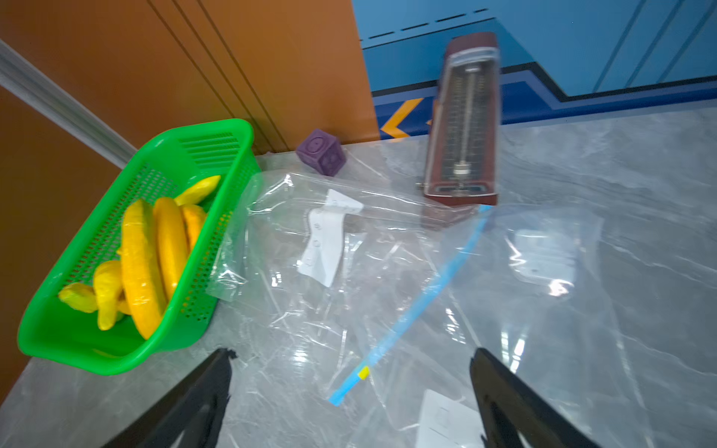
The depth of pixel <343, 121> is 19 in.
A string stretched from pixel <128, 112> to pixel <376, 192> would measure 22 in.
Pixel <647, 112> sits 14 in from the camera.
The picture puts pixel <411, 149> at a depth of 17 in.
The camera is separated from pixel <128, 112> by 21 in.
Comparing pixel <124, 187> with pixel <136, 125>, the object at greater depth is pixel <136, 125>.
